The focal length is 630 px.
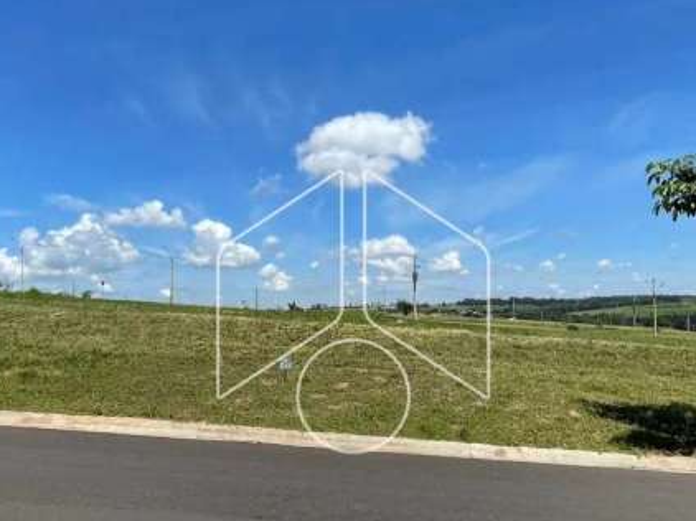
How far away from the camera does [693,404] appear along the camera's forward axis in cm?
1031

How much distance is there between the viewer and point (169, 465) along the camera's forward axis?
6.31 metres

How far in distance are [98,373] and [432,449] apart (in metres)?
6.43

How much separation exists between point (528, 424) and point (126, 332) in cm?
1047

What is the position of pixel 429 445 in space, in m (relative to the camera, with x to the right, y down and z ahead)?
(1.03, 2.34, 7.71)

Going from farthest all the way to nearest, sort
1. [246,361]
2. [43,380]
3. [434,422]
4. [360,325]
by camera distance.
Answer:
[360,325]
[246,361]
[43,380]
[434,422]

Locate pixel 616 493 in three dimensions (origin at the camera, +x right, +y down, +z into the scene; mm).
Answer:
(2631, 2296, 5962)

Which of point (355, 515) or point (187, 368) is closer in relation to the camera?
point (355, 515)

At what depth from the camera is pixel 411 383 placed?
11.3 meters

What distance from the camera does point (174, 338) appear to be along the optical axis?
14.8 m

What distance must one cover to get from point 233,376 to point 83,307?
38.2 ft

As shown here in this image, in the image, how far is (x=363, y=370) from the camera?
476 inches

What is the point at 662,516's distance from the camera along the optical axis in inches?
206

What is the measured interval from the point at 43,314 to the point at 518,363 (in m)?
12.8

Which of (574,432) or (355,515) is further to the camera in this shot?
(574,432)

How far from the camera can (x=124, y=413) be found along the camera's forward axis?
8.65 meters

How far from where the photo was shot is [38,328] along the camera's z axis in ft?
50.0

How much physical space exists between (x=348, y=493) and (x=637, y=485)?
312 cm

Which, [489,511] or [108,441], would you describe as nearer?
[489,511]

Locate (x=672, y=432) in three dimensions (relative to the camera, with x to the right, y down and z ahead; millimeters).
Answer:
(4480, 2391, 8455)

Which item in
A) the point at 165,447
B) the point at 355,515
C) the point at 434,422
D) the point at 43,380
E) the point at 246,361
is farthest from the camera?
the point at 246,361

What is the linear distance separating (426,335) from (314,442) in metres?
10.7

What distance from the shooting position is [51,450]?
22.1 ft
